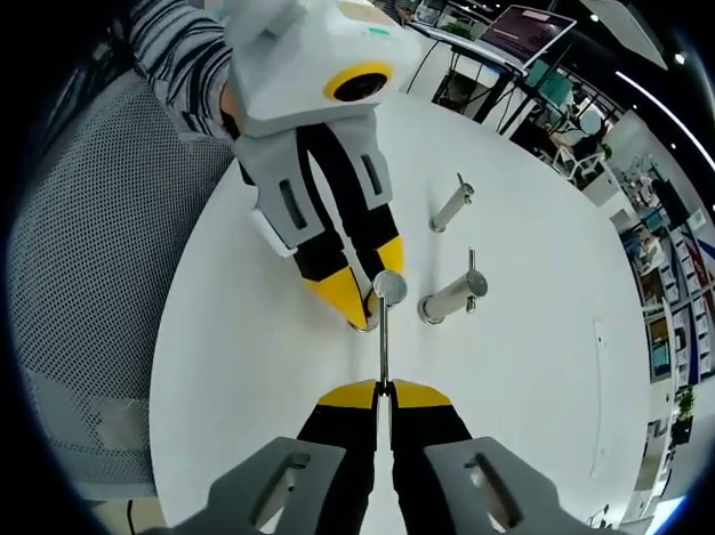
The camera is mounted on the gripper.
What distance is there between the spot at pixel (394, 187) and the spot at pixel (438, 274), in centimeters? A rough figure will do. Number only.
11
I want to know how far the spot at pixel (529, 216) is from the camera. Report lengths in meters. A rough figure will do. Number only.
0.31
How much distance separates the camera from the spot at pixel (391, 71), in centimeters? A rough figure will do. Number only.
7
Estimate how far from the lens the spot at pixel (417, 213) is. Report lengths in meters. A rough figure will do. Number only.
0.25
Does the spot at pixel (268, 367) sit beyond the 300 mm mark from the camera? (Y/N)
N
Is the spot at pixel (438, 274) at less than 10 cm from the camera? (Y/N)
N
